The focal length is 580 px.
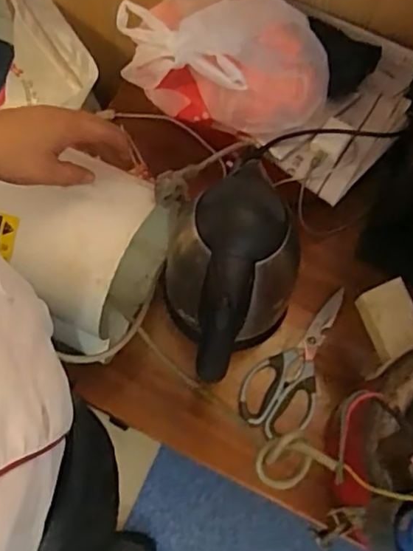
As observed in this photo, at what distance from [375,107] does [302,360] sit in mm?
348

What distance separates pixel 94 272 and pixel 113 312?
0.132m

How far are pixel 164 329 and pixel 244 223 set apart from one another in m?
0.240

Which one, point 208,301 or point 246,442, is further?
point 246,442

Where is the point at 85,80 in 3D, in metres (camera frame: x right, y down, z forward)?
(-0.235, -0.376, 1.071)

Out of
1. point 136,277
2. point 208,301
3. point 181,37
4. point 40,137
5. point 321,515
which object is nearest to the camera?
point 40,137

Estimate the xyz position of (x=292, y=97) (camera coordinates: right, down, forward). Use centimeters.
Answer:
(11.0, -22.8, 72.3)

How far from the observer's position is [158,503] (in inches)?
57.13

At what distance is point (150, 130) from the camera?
881 millimetres

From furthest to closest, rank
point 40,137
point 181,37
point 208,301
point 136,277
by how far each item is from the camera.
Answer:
1. point 136,277
2. point 181,37
3. point 208,301
4. point 40,137

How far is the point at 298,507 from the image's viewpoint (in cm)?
72.3

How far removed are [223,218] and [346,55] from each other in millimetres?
347

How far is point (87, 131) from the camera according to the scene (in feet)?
1.789

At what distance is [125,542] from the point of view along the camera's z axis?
1357 millimetres

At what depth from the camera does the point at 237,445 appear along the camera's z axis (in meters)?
0.716

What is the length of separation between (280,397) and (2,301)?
437mm

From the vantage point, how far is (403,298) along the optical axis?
0.636 meters

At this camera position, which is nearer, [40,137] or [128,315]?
[40,137]

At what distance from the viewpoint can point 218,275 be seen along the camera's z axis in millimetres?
571

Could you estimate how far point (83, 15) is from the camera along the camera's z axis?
103.2 centimetres

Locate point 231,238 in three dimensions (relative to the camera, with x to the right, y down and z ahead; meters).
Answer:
(0.024, -0.039, 0.580)

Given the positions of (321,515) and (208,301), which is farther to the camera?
(321,515)

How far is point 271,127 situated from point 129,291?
0.929 ft
